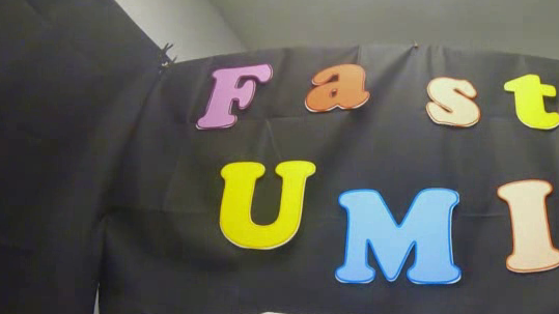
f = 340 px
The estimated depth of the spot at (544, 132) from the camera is 81 centimetres.
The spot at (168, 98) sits 134 centimetres from the camera.
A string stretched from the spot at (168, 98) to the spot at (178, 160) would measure 34 centimetres.
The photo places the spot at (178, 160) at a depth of 119 centimetres.
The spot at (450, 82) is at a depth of 104 centimetres.
